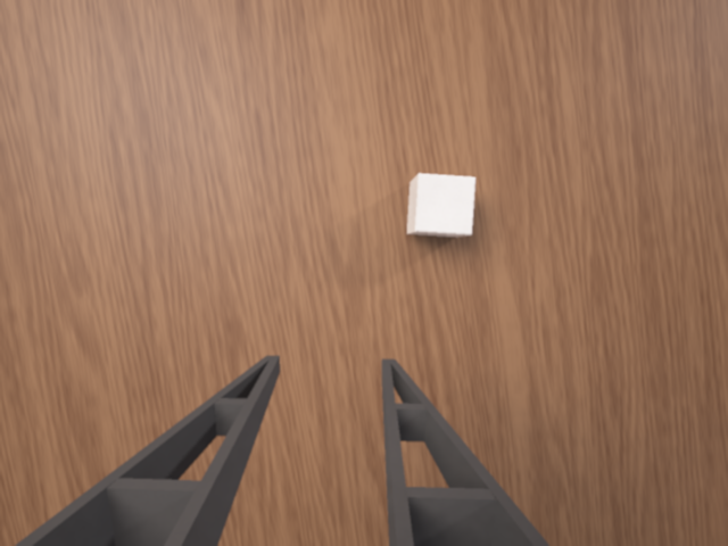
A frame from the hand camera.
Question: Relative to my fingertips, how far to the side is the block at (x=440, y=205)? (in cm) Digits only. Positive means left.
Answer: -4.7

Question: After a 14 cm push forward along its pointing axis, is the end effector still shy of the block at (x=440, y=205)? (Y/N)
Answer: N.

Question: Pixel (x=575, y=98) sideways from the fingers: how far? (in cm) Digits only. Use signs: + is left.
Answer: -12.6

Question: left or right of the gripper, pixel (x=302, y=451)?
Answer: left

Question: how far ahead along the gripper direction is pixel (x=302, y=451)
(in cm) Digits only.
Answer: 8.6

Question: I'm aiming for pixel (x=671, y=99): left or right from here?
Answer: right

